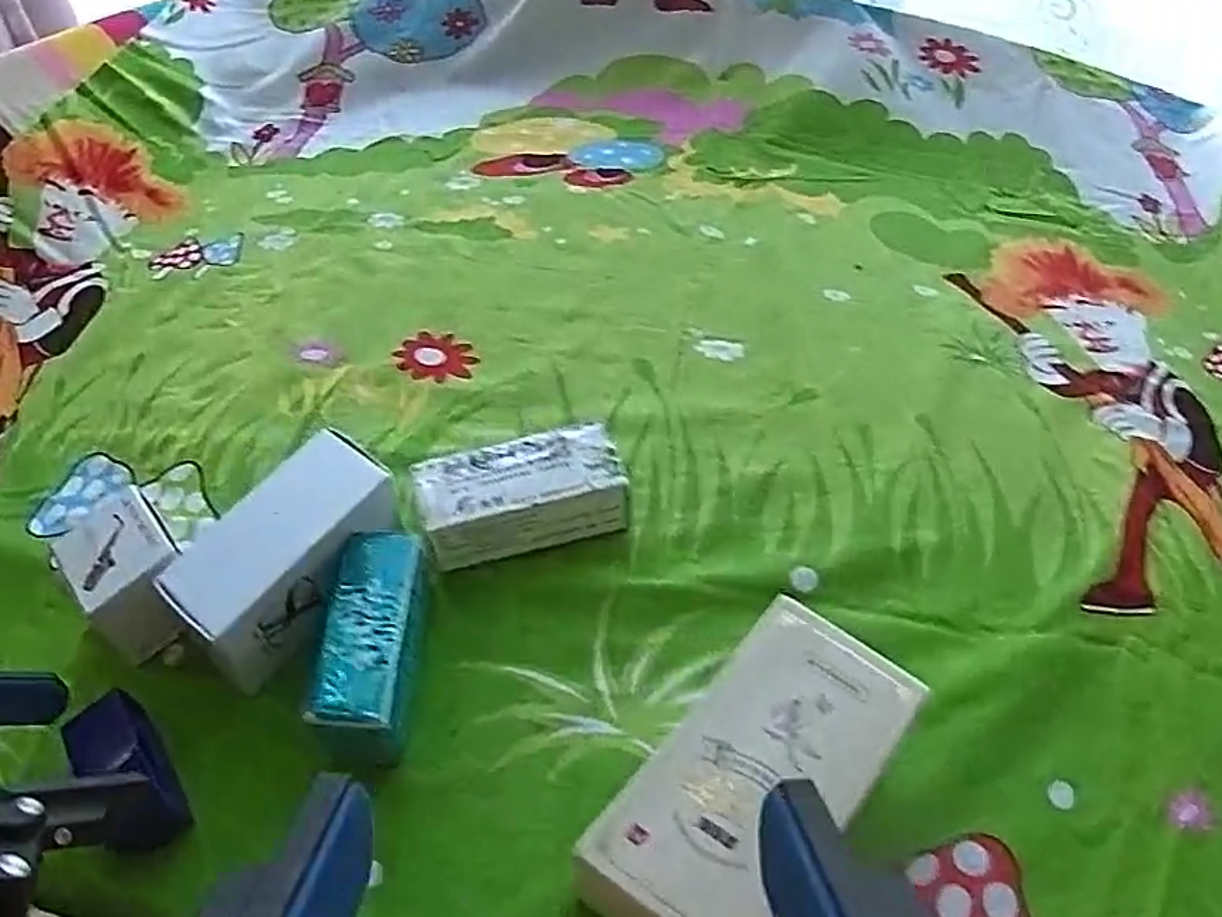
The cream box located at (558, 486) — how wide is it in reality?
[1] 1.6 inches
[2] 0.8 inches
1
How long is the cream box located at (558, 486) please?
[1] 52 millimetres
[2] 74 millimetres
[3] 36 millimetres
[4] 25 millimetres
2
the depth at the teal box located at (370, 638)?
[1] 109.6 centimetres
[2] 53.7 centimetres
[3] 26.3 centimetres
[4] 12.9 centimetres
3
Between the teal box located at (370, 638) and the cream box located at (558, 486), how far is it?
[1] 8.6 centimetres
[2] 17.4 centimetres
1
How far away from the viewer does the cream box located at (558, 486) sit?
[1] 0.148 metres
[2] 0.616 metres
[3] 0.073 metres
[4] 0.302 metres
4
